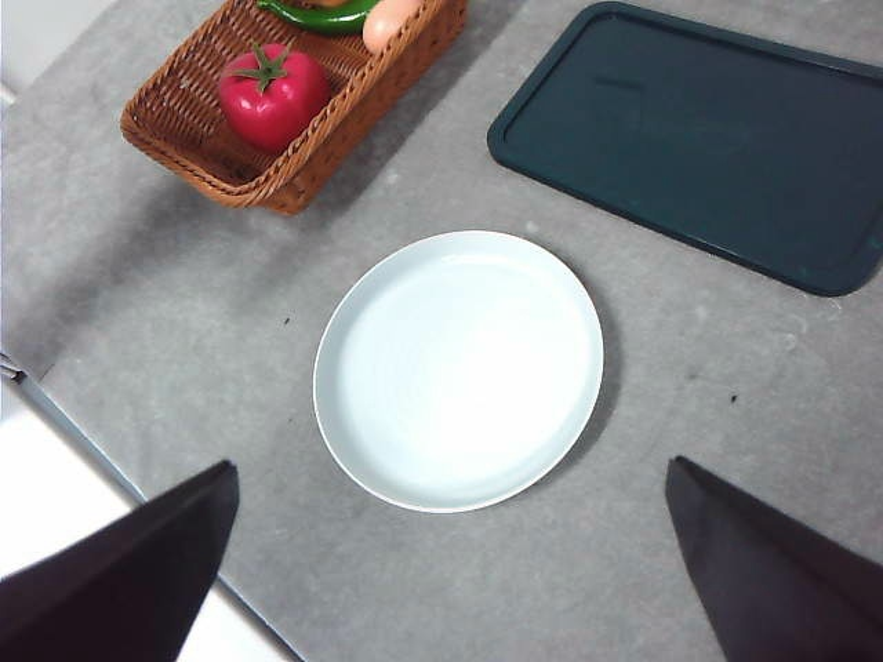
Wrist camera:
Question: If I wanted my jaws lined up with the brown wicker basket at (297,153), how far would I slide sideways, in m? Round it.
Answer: It's 0.11 metres left.

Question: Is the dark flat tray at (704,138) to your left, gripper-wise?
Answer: No

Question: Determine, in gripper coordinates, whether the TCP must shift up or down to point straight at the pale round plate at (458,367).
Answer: Move down.

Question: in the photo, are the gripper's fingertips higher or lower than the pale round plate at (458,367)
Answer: The gripper's fingertips are lower in the photo.

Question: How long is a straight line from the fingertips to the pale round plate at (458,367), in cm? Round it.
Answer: My estimate: 27 centimetres.

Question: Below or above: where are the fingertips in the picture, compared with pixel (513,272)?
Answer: In the picture, the fingertips are below pixel (513,272).

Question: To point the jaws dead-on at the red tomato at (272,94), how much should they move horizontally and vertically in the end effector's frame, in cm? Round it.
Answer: Shift 13 centimetres left and 7 centimetres up.

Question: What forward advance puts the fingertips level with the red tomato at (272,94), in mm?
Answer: Estimated 388 millimetres.

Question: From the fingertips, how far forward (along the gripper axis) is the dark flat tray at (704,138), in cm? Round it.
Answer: Approximately 33 centimetres.

